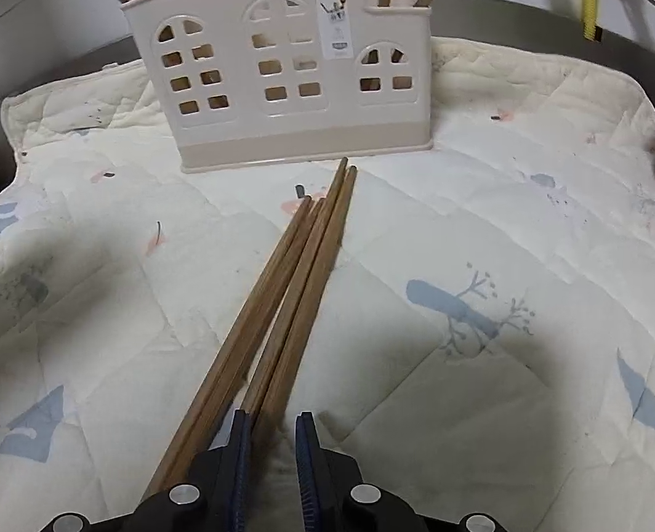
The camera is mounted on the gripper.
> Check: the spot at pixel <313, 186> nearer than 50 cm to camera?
yep
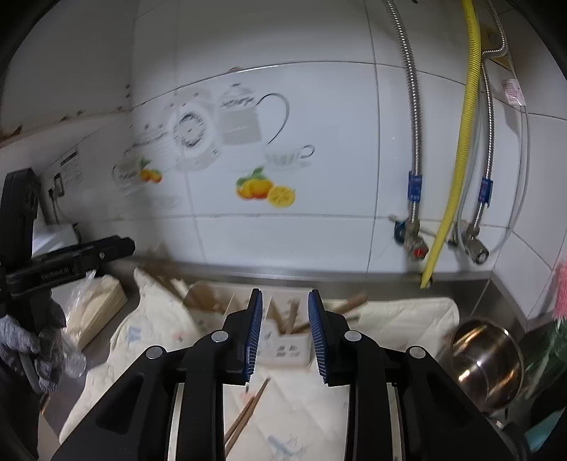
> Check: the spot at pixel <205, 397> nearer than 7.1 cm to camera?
yep
